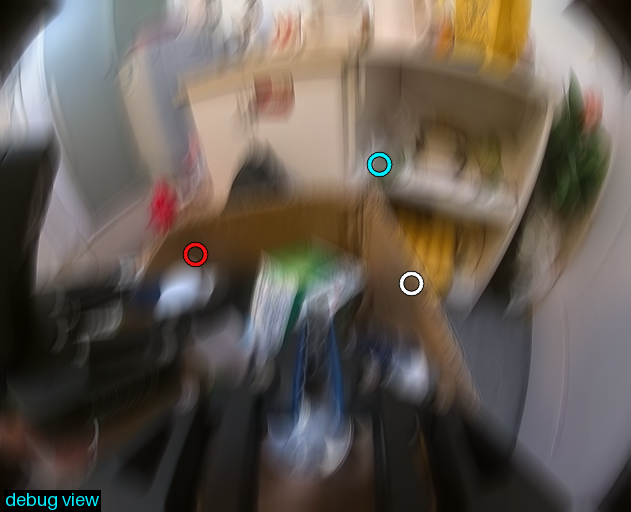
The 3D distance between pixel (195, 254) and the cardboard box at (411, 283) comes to 23.3 cm.
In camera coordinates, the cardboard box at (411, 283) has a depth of 16.3 cm.
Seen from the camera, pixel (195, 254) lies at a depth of 26.3 cm.
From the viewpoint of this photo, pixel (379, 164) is 56.8 cm away.
